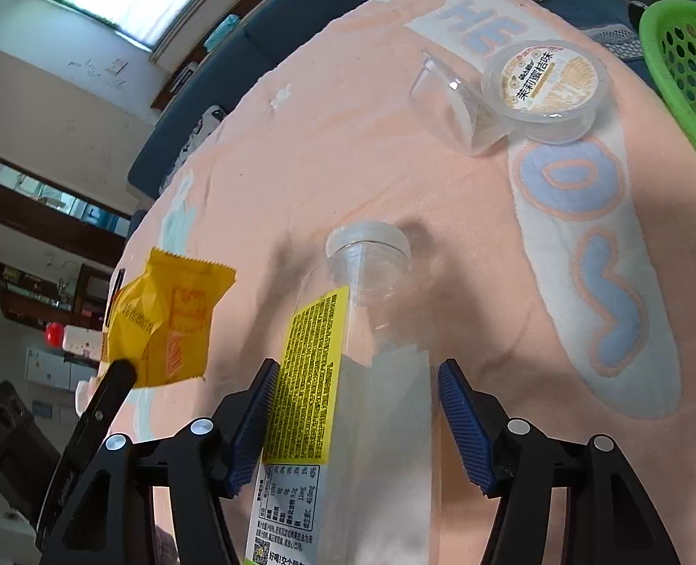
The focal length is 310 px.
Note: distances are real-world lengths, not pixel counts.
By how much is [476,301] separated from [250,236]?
0.218 m

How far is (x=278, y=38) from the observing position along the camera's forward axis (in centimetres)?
87.9

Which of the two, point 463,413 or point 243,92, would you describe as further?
point 243,92

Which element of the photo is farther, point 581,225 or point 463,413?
point 581,225

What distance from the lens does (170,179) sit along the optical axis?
127.4 cm

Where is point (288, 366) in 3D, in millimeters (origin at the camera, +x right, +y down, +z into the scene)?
(-22, 31, 113)

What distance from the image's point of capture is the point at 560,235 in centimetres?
12.4

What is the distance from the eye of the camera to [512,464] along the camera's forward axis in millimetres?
60

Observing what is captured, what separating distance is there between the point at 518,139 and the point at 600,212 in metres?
0.066

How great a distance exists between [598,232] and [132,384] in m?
0.287

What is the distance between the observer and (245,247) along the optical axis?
0.286m

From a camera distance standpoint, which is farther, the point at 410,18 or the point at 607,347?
the point at 410,18

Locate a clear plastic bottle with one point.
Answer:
(371, 363)

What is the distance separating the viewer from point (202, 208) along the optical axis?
1.298ft

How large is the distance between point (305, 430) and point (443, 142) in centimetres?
18.2

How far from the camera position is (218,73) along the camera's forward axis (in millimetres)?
978

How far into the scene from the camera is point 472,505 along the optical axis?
11.1 cm

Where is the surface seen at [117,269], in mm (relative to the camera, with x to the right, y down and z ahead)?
(-710, -40, 770)
